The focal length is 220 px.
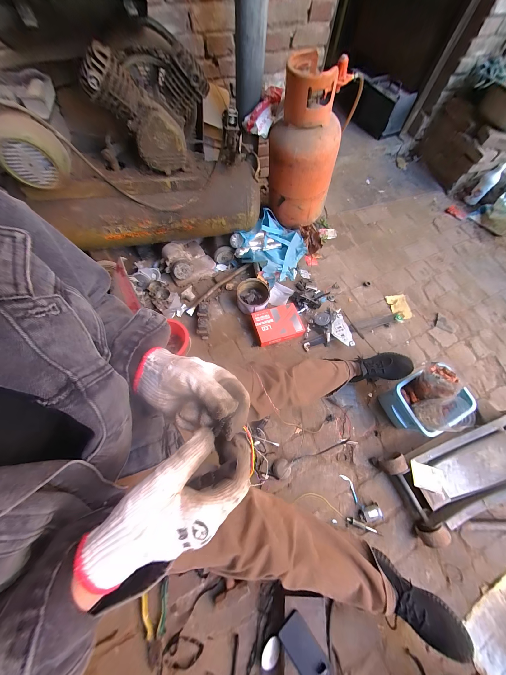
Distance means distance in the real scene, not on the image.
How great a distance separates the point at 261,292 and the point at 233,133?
60.2 centimetres

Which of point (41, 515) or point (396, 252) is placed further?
point (396, 252)

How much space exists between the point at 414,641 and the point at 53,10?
6.101 ft

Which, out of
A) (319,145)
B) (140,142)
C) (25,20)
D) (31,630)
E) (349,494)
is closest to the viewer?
(31,630)

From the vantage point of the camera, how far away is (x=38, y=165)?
631mm

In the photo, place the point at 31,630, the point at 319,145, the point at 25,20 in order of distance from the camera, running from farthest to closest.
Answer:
the point at 319,145
the point at 25,20
the point at 31,630

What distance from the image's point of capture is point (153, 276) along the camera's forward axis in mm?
1041

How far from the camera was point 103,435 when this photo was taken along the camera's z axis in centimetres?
19.4

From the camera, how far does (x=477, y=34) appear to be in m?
1.244

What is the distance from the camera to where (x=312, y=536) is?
23.73 inches

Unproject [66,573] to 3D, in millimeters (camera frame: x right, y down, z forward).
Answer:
(-155, 197, 186)

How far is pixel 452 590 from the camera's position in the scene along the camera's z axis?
681 millimetres

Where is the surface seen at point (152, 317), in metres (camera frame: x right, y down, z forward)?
(-0.151, -0.031, 0.338)

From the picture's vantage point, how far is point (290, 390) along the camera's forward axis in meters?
0.655

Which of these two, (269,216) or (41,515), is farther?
(269,216)

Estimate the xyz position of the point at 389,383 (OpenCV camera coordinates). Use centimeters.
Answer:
(58.2, 19.5, 95.0)

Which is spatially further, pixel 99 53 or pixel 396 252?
pixel 396 252

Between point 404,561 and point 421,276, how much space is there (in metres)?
1.234

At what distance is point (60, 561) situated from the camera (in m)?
0.192

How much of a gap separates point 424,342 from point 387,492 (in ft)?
2.222

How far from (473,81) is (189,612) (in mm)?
2880

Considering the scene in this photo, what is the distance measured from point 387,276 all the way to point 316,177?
619mm

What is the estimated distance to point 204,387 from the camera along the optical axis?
0.236m
